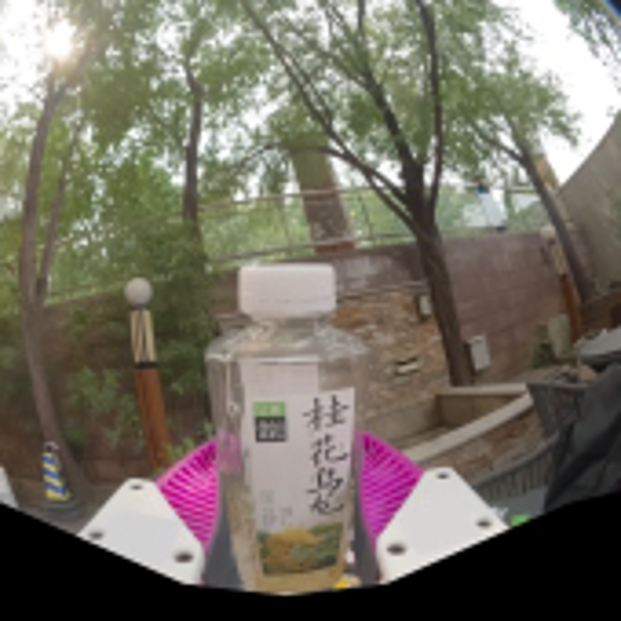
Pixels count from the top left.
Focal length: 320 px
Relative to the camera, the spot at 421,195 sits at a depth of three hundred eighty-one centimetres.
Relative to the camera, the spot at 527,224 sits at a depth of four hundred twenty-two centimetres.
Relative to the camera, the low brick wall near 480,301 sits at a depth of three hundred seventy-nine centimetres.
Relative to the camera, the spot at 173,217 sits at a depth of two hundred sixty-four centimetres.
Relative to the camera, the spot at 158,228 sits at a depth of two hundred fifty-nine centimetres.
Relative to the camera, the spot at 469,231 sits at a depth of four hundred centimetres.
